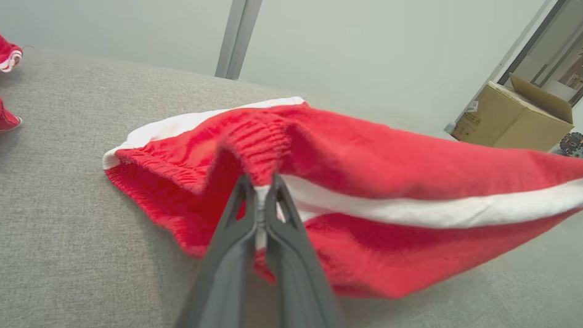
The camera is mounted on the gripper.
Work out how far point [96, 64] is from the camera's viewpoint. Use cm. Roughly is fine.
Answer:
33
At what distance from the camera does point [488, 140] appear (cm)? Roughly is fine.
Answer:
119
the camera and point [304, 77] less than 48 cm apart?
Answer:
no
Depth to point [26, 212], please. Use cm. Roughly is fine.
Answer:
16
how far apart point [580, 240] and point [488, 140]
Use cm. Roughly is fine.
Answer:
80
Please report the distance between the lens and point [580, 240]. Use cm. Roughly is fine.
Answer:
48
